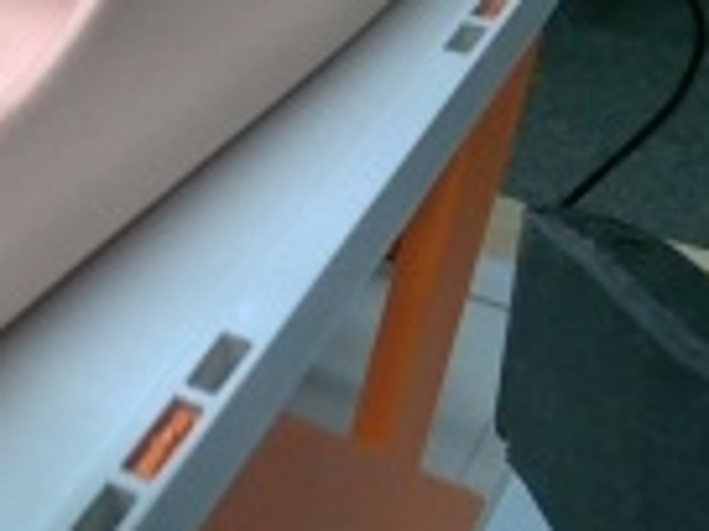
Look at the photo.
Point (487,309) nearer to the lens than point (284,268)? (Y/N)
N
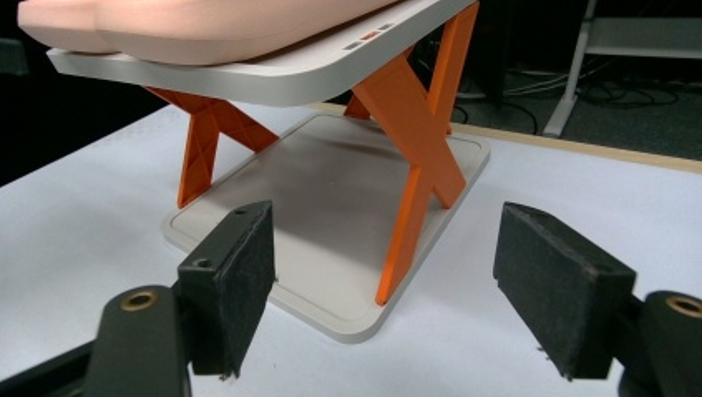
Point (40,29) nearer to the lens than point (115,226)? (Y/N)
Y
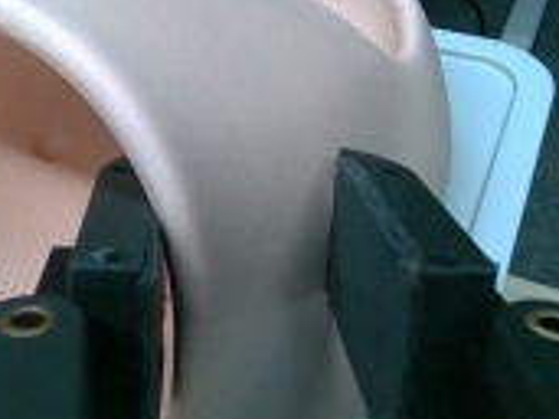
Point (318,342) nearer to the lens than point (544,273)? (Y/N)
Y
